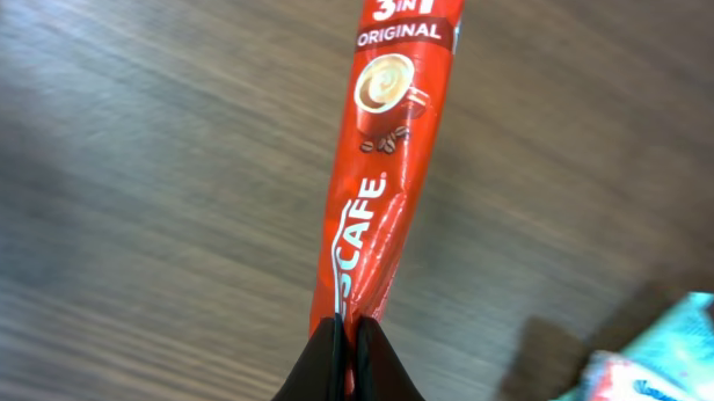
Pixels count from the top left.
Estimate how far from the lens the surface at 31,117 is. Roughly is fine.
Around 7 in
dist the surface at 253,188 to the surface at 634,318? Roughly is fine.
Around 10 in
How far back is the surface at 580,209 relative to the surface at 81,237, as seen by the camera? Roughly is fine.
Around 3 in
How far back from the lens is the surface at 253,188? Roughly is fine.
Around 8 in
